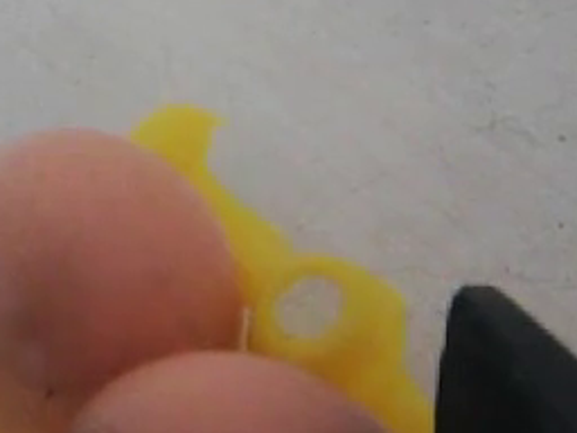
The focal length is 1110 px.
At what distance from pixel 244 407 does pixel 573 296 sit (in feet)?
0.268

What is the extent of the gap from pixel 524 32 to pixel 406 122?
0.028 meters

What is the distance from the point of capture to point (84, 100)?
0.795 ft

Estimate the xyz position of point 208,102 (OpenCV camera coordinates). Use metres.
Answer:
(-0.017, -0.023, 0.229)

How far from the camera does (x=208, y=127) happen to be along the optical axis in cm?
22.6

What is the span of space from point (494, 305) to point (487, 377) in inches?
0.43

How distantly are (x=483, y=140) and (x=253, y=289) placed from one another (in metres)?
0.049

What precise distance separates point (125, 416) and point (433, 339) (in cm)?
7.9

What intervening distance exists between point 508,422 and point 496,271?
0.090m

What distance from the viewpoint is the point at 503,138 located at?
7.91 inches

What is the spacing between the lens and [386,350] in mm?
188

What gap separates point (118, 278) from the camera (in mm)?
137

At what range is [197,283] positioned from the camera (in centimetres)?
14.5

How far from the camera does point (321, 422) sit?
11.9cm

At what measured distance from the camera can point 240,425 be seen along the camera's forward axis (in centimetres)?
11.6

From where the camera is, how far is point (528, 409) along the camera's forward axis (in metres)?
0.096

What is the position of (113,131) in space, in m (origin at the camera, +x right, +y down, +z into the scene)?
(-0.037, -0.018, 0.235)

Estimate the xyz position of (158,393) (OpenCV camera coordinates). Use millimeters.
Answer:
(-14, 19, 122)
